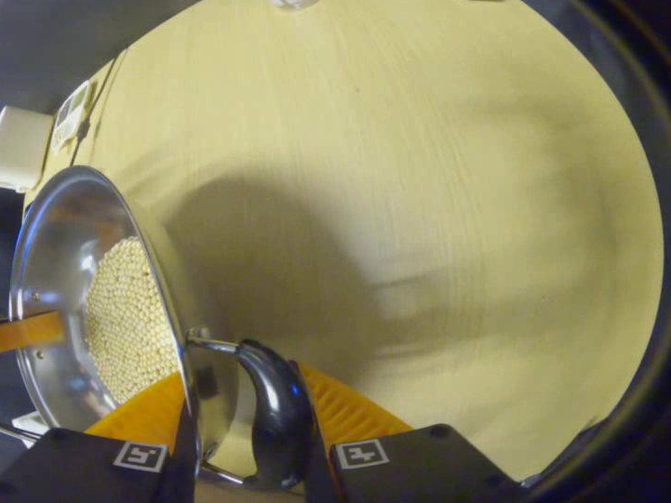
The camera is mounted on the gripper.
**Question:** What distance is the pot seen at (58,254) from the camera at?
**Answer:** I'd estimate 0.185m.

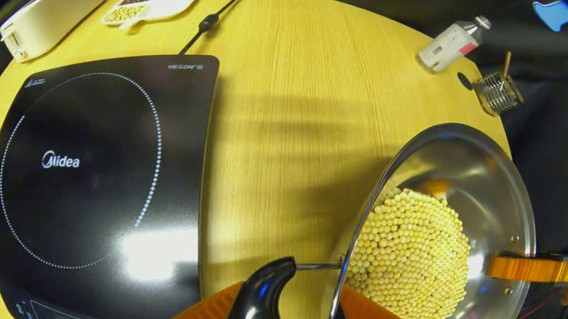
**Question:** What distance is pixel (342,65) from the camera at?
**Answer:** I'd estimate 0.331m.

